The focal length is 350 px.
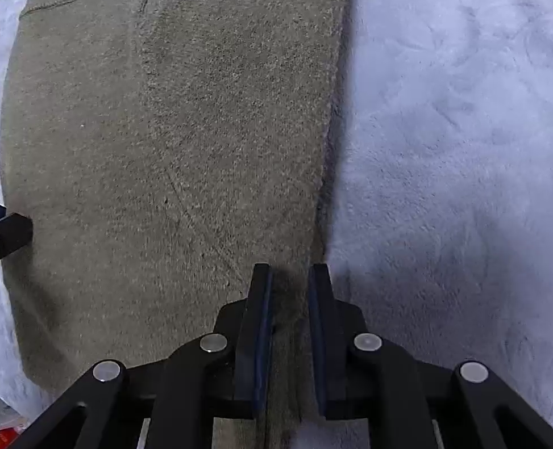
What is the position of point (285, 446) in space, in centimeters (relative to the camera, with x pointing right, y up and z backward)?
(0.3, -10.9, -14.7)

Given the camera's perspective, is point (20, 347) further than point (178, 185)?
Yes

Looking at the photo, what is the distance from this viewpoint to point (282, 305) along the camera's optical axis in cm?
13.5

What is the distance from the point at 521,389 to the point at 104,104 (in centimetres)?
24.1

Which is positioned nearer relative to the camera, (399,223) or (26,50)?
(399,223)

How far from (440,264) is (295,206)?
0.202ft

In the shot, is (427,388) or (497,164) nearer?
(427,388)

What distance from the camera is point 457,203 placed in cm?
12.3

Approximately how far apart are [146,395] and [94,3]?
219 millimetres

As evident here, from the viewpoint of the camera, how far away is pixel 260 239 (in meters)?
0.14

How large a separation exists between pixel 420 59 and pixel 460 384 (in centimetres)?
12.4

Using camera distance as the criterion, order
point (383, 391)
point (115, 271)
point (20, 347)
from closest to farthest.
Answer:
1. point (383, 391)
2. point (115, 271)
3. point (20, 347)

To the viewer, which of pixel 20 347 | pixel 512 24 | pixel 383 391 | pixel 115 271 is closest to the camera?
pixel 383 391

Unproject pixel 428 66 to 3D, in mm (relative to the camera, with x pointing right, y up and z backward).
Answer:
(64, 65, -125)

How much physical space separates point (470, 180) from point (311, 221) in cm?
6.6

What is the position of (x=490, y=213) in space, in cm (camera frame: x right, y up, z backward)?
(8.4, 0.3, -11.9)

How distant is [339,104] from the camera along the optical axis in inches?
5.42

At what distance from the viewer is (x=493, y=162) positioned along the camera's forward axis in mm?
118

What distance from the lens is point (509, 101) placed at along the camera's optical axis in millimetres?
115

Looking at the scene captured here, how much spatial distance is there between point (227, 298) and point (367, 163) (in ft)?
0.26

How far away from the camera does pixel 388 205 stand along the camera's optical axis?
0.13 meters

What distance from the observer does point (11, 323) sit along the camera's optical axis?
21.3 cm

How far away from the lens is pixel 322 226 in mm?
140
